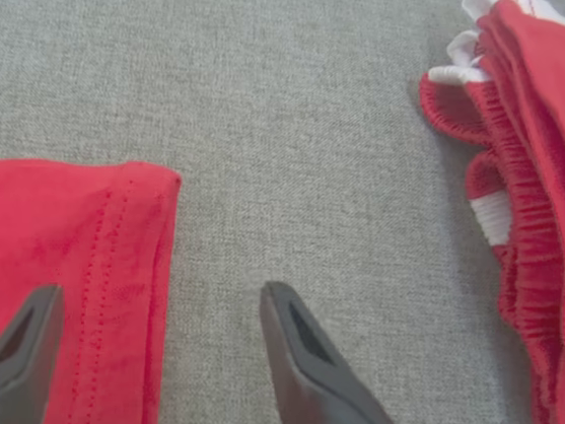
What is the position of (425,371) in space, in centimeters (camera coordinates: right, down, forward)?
(4.1, 4.7, 15.2)

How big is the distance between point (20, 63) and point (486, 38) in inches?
5.94

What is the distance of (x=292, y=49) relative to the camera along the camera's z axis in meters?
0.20

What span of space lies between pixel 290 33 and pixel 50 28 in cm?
8.8

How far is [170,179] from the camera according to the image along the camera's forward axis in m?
0.15

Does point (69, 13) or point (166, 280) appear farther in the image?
point (69, 13)

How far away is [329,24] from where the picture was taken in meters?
0.21

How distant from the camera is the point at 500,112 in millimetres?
169

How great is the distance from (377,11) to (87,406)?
0.19 meters

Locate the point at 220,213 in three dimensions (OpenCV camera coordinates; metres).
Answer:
(-0.019, 0.000, 0.155)

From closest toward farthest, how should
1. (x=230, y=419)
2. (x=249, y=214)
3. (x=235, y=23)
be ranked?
(x=230, y=419) < (x=249, y=214) < (x=235, y=23)

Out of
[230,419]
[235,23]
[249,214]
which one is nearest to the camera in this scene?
[230,419]

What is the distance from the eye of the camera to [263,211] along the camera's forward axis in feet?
0.53

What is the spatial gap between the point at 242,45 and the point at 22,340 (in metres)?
0.14

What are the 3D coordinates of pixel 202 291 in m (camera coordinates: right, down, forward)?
(-0.023, 0.022, 0.140)

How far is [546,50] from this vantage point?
6.73 inches

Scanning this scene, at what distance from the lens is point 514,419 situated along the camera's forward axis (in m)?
0.15

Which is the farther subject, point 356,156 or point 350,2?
point 350,2

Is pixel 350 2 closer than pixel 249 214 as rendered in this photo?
No

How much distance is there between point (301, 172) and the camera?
0.17 meters

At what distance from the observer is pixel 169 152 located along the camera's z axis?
15.9 centimetres

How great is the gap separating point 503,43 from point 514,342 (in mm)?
91
